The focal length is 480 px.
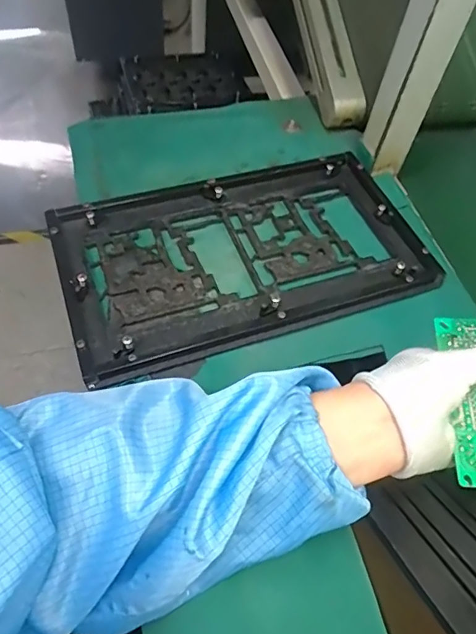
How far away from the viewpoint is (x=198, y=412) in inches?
10.84

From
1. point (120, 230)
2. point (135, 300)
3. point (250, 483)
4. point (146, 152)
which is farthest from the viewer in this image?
point (146, 152)

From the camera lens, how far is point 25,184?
1624 millimetres

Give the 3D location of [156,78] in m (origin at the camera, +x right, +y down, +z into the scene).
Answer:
(-0.198, -0.578, 1.153)

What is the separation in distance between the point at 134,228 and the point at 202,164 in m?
0.125

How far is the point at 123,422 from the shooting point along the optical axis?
0.290 m

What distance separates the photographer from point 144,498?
26.4 cm

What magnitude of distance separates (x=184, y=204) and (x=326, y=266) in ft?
0.524

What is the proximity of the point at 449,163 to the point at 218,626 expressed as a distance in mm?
567

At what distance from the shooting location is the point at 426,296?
0.454 meters

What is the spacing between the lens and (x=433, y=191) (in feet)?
1.844

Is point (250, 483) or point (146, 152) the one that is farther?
point (146, 152)

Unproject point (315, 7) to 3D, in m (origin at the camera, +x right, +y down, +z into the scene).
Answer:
(0.101, -0.404, 0.621)

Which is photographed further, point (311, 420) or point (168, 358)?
point (168, 358)

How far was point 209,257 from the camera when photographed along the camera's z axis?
0.459 m

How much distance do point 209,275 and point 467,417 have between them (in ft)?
0.802

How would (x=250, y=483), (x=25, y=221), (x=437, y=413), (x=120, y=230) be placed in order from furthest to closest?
1. (x=25, y=221)
2. (x=120, y=230)
3. (x=437, y=413)
4. (x=250, y=483)

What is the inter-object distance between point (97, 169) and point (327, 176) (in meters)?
0.260

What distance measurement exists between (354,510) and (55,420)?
0.190m

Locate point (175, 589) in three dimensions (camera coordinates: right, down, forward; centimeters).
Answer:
(-3.5, 15.2, 26.7)

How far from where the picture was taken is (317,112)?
60.3 cm

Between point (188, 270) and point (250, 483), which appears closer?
point (250, 483)

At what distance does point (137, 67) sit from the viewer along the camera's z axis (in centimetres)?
117.3
